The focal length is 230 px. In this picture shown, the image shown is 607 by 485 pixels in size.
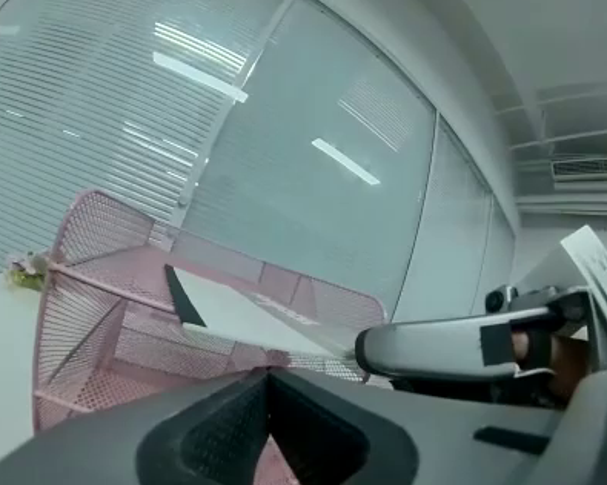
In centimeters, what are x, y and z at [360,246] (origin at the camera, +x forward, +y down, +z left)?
(100.0, 1.6, -24.5)

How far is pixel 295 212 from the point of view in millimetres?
841

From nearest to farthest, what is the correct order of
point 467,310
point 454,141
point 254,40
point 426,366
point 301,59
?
point 426,366
point 254,40
point 301,59
point 454,141
point 467,310

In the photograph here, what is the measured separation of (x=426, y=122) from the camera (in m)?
1.24

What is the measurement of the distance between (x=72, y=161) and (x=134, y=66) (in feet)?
1.22

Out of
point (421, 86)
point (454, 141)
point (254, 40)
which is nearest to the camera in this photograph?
point (254, 40)

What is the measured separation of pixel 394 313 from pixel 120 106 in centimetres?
141.4

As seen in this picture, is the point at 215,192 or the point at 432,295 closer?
the point at 215,192

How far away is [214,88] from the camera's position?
26.27 inches

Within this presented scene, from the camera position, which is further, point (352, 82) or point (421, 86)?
point (421, 86)

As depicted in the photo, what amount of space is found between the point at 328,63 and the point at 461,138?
1155mm

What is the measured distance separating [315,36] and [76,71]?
962mm

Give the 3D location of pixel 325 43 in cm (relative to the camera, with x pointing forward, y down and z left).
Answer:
(87.9, -90.0, -13.0)

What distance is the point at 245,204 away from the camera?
74.5 cm

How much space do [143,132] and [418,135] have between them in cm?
131.8

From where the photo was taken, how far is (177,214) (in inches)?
24.73

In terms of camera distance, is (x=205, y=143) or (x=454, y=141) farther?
(x=454, y=141)

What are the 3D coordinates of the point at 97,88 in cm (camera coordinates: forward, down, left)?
(46.6, -49.5, 61.2)

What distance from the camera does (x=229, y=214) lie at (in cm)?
72.0

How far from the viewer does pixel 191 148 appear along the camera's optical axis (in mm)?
644

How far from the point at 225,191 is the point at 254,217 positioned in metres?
0.13

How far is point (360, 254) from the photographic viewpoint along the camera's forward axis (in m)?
1.00

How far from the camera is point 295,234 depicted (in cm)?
84.5
